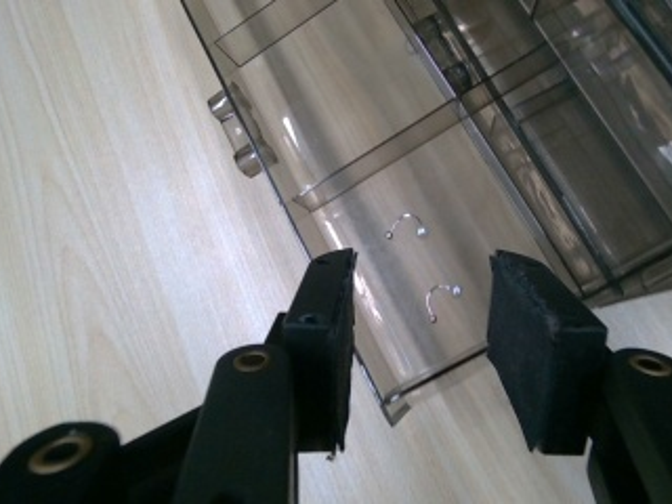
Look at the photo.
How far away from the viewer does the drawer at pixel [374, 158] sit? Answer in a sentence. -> The range from the camera to the drawer at pixel [374, 158] is 0.202m.
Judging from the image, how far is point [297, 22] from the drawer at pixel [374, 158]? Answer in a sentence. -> In the real scene, point [297, 22] and the drawer at pixel [374, 158] are separated by 0.083m, point to point.
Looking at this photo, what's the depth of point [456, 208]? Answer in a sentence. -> The range from the camera to point [456, 208] is 0.189m.
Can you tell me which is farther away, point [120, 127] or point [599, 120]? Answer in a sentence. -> Depth comparison of point [120, 127] and point [599, 120]: the farther is point [120, 127].
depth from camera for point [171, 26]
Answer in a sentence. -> The depth of point [171, 26] is 0.240m.
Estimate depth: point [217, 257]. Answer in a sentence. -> From the lens, point [217, 257] is about 0.209m away.
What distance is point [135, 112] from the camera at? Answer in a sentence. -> From the viewpoint of this photo, point [135, 112] is 0.233m away.
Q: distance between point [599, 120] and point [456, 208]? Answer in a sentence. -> Point [456, 208] lies at a distance from point [599, 120] of about 0.071m.
